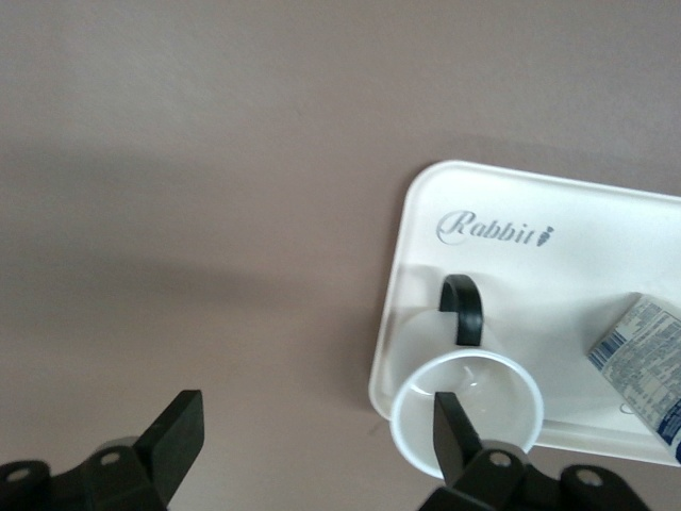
- How far from the camera would you say point (441, 398) is? Answer in millimeters. Leave out the unit.
= 144
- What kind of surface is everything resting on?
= A plain, smooth greyish-brown surface.
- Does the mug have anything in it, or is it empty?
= The mug looks empty.
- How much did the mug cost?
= The photo can't show its price.
- what is distance of the tray seen at (399, 319) to the camera
Answer in millimeters. Leave out the unit.
= 333
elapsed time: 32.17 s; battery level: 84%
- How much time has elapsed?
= 32.17 seconds have elapsed.
